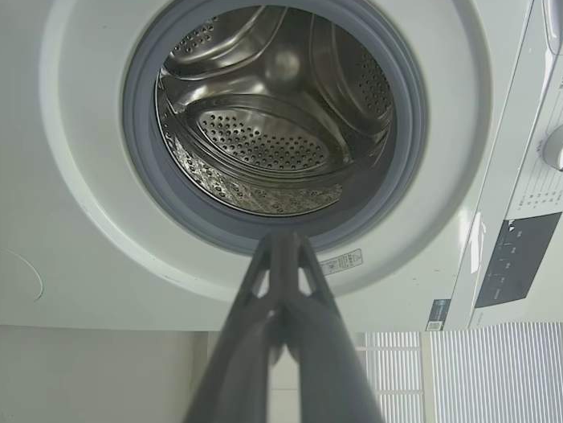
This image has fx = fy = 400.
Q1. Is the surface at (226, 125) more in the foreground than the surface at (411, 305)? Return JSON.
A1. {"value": false}

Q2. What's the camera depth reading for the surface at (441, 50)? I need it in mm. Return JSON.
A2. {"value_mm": 393}

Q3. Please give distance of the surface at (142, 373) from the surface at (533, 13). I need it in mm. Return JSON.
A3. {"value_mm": 1324}

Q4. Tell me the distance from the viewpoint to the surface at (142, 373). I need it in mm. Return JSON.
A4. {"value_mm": 1252}

